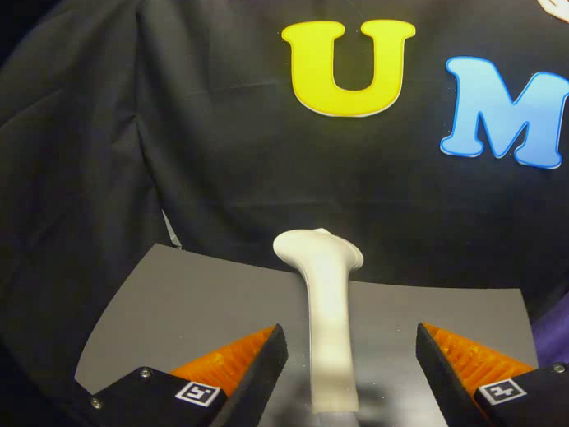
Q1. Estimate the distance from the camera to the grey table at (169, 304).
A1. 312 millimetres

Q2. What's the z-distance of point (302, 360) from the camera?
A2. 227 millimetres

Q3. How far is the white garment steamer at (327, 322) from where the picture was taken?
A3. 217 millimetres

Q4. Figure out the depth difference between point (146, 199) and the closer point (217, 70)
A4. 173 millimetres

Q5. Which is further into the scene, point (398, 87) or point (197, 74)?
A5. point (197, 74)

